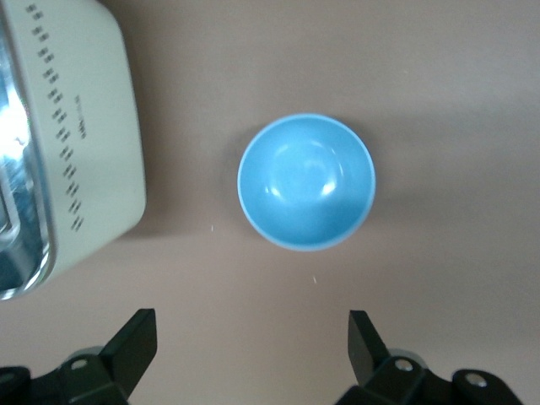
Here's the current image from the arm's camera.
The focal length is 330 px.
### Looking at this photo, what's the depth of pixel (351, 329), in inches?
approx. 5.7in

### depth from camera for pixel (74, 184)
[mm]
approx. 240mm

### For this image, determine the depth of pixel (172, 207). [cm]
approx. 38.4cm

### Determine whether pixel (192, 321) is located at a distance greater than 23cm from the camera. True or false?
true

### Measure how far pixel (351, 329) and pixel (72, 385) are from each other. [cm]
approx. 10.6cm

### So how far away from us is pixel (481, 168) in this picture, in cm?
approx. 35.8cm

